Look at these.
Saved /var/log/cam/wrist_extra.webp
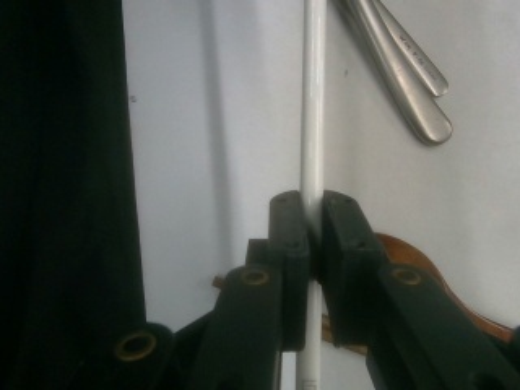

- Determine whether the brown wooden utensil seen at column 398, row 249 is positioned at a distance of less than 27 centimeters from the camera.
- Yes
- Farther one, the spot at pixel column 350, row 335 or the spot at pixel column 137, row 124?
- The spot at pixel column 137, row 124 lies farther out.
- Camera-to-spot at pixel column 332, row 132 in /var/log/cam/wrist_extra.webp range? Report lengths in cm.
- Roughly 17.1 centimeters.
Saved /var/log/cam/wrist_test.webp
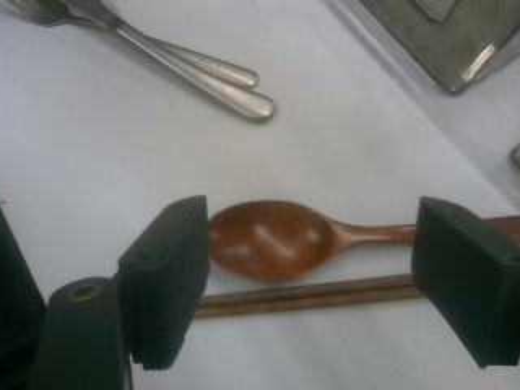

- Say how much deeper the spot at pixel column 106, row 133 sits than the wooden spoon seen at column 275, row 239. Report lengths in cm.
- The gap is 3.6 centimeters.
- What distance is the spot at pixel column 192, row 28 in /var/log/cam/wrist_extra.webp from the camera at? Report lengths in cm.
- 16.6 centimeters from the camera.
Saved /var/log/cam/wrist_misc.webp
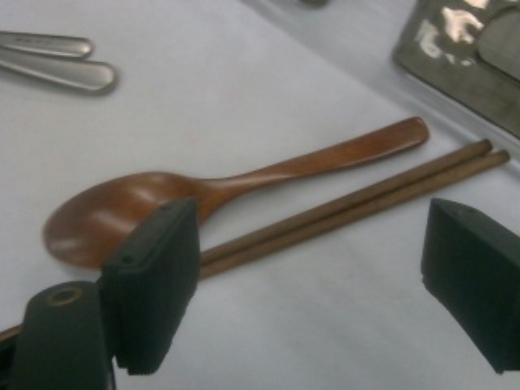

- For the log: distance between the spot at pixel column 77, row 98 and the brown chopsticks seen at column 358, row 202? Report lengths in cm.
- Around 15.3 centimeters.
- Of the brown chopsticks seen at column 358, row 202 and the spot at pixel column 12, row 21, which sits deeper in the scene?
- The spot at pixel column 12, row 21 lies farther out.
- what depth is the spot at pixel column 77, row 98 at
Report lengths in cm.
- 18.8 centimeters or so.
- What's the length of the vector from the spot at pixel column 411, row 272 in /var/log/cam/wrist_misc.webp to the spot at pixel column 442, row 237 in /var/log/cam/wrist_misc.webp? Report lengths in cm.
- 8.3 centimeters or so.
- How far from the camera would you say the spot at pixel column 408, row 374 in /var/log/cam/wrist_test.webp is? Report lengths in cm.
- Roughly 16.8 centimeters from the viewpoint.
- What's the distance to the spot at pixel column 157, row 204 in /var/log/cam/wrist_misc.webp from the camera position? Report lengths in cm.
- The spot at pixel column 157, row 204 in /var/log/cam/wrist_misc.webp sits about 15.4 centimeters away.
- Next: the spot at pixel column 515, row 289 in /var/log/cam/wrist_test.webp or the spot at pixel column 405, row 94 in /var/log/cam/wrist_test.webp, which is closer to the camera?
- the spot at pixel column 515, row 289 in /var/log/cam/wrist_test.webp
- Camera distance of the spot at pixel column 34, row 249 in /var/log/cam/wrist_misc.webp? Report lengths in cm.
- The depth is 16.4 centimeters.
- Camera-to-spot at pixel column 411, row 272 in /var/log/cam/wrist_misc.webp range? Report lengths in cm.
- Looks like 16.1 centimeters.
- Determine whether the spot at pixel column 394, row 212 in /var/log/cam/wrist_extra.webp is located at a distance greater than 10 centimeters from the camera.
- Yes
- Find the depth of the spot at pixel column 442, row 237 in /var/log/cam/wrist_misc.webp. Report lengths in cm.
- Approximately 8.7 centimeters.
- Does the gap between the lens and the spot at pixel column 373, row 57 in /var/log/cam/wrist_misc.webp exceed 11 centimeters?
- Yes
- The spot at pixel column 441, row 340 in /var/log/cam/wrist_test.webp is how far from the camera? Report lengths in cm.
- That's 17.4 centimeters.
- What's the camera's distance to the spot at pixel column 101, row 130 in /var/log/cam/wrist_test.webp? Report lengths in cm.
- 20.7 centimeters or so.
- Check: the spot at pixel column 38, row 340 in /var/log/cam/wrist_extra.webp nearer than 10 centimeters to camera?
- No
